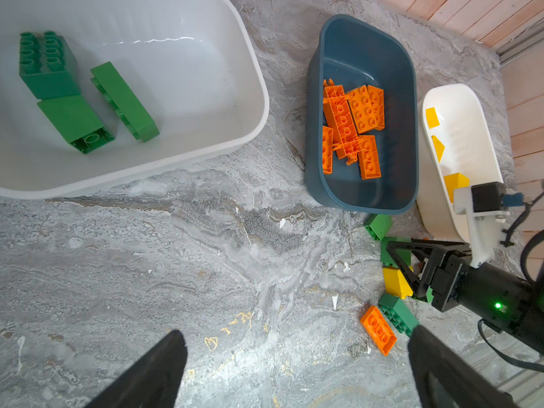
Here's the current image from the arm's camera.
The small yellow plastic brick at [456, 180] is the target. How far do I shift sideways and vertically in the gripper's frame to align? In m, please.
right by 0.297, then down by 0.053

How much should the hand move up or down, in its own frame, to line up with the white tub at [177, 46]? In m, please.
up by 0.130

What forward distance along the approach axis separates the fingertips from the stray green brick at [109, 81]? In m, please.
0.187

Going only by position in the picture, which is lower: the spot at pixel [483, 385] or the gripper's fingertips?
the spot at pixel [483, 385]

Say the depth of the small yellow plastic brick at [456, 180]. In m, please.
0.417

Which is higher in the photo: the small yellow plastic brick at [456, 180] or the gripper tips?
the small yellow plastic brick at [456, 180]

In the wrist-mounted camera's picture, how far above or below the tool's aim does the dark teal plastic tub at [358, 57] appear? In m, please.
up by 0.129

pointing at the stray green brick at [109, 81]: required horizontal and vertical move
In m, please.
left by 0.174, then up by 0.093

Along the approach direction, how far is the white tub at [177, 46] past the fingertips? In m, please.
0.266

